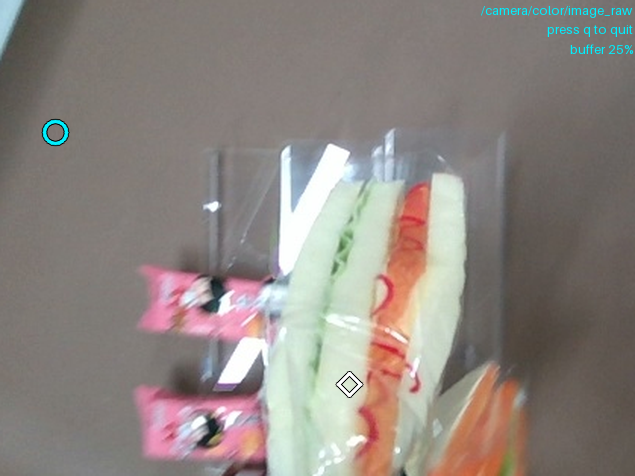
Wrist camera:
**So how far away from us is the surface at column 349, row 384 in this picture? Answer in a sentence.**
The distance between the lens and the surface at column 349, row 384 is 13.9 centimetres.

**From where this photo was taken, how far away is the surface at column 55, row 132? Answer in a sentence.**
The camera sees the surface at column 55, row 132 at a depth of 57.5 centimetres.

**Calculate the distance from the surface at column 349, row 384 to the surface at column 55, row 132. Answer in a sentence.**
The distance of the surface at column 349, row 384 from the surface at column 55, row 132 is about 51.9 centimetres.

